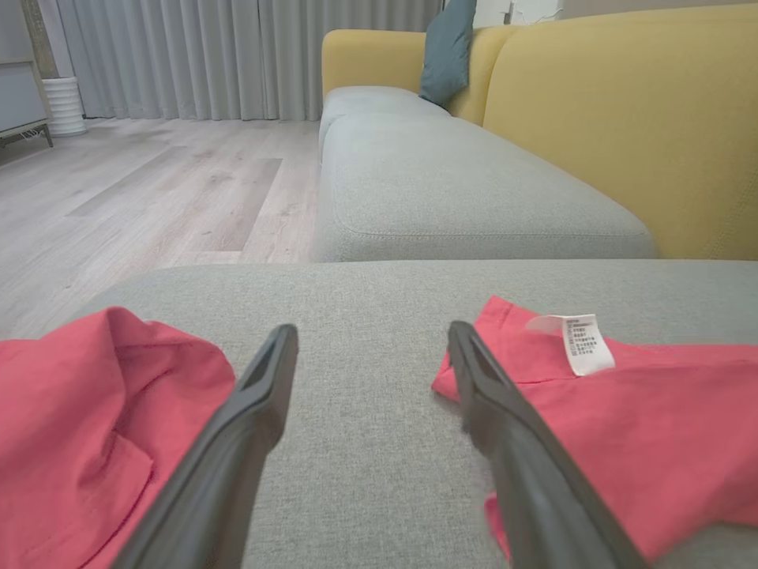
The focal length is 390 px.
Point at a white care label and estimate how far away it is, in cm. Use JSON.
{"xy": [589, 356], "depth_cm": 23.2}
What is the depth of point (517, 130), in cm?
119.7
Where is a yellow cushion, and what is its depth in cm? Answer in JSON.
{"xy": [698, 107], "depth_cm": 59.1}
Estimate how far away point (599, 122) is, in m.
0.820
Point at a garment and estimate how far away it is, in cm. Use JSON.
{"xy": [715, 433], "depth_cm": 17.7}
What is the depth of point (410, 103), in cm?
169.5
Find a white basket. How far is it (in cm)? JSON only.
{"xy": [66, 125], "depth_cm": 256.1}
